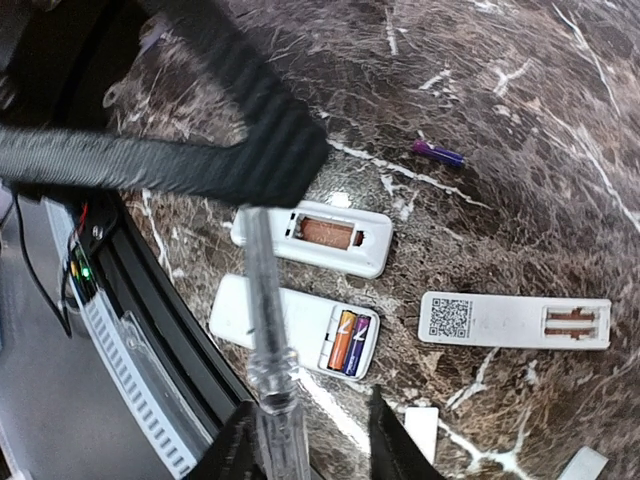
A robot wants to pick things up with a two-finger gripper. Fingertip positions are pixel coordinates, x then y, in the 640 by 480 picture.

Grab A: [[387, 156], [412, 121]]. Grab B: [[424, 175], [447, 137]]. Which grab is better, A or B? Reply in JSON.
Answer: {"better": "B", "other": "misses"}

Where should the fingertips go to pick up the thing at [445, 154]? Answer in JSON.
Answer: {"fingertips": [[431, 170], [442, 141]]}

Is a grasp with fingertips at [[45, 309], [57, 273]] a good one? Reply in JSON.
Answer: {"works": true}

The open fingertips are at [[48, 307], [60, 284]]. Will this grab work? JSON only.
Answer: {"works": true}

